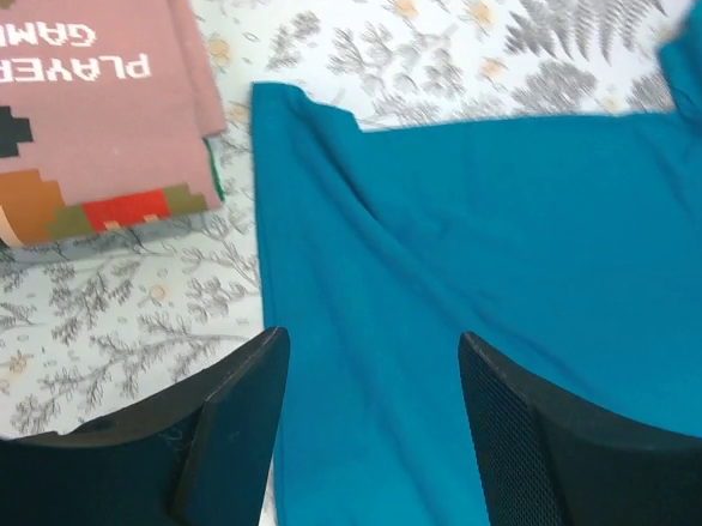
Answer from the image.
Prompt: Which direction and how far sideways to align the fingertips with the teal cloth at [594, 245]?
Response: 0.164 m to the right

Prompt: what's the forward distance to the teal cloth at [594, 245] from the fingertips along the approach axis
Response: around 0.163 m

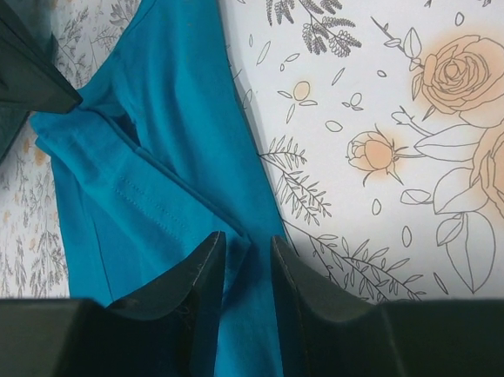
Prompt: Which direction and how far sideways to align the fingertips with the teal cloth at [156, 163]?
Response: 0.049 m to the left

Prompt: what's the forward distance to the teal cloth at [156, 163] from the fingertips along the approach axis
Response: around 0.049 m

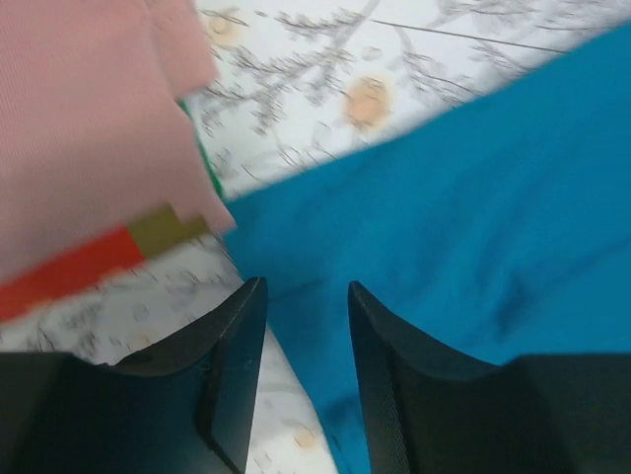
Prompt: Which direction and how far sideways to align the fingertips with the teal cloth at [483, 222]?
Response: 0.083 m to the right

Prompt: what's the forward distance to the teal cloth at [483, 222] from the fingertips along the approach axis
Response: around 0.041 m

